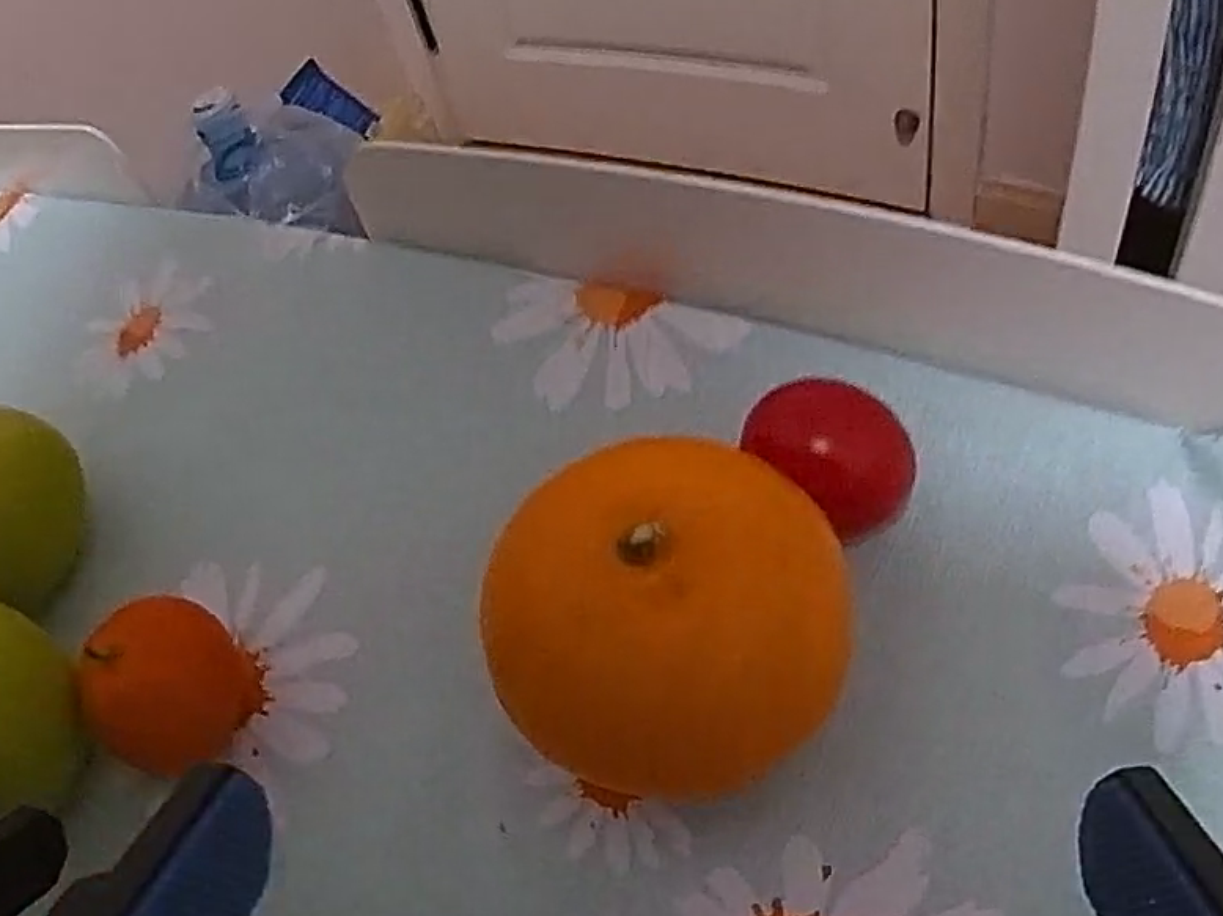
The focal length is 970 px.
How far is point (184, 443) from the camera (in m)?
0.231
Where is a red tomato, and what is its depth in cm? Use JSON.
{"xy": [832, 456], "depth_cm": 17.0}
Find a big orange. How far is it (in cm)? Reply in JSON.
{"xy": [667, 616], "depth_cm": 13.6}
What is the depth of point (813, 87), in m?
1.154
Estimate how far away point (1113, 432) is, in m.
0.189
